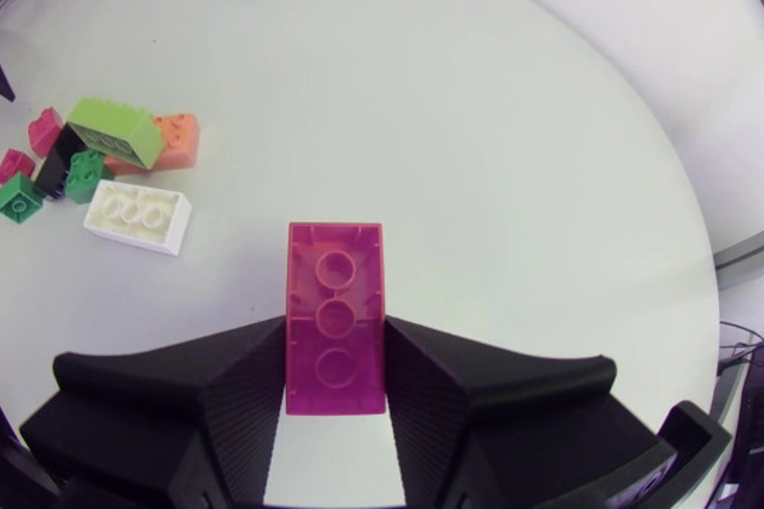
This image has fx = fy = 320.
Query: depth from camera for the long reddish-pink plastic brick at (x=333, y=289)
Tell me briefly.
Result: The long reddish-pink plastic brick at (x=333, y=289) is at a depth of 10.9 cm.
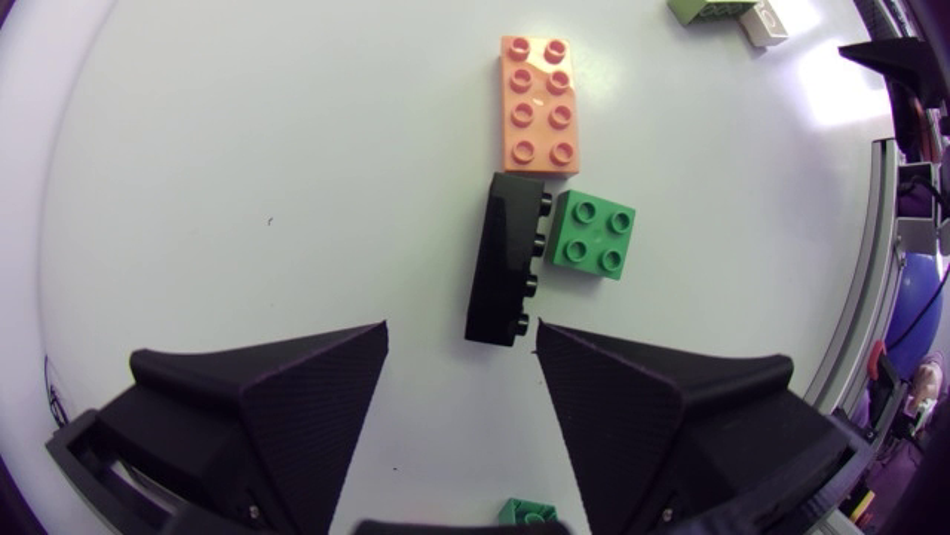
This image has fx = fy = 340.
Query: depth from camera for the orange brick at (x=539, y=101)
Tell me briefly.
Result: The orange brick at (x=539, y=101) is at a depth of 12.9 cm.
